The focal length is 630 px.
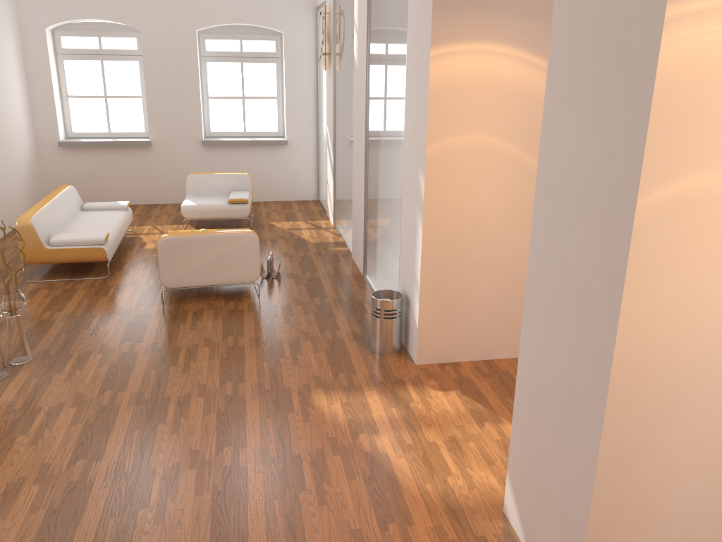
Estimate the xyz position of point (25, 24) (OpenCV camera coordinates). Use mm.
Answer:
(-4796, -3518, 8927)

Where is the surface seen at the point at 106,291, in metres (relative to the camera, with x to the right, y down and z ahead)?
(-2.49, 0.20, 6.11)

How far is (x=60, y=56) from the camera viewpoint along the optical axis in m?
9.43

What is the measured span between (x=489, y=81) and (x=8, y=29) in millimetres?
7438

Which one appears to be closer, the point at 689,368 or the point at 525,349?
the point at 689,368

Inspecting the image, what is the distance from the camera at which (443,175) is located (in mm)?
4276

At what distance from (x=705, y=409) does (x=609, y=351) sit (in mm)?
476

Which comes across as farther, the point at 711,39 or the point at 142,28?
the point at 142,28

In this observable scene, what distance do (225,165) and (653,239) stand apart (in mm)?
8749

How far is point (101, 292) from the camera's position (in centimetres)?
609

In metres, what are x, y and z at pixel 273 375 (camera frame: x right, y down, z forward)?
(-0.63, 0.75, 4.51)

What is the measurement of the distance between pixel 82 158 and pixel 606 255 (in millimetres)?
9207

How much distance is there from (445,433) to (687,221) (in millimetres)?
2196

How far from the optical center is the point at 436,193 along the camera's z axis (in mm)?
4307

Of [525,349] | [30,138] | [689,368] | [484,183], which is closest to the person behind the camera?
[689,368]

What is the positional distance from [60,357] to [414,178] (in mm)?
2976

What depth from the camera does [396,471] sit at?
3.45 metres

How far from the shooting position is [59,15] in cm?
897

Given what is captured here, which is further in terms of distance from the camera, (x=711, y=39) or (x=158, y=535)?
(x=158, y=535)

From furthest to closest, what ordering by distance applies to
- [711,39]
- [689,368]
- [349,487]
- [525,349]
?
1. [349,487]
2. [525,349]
3. [689,368]
4. [711,39]

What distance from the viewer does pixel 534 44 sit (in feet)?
13.5

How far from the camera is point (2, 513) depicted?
308 centimetres

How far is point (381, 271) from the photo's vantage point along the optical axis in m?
5.84
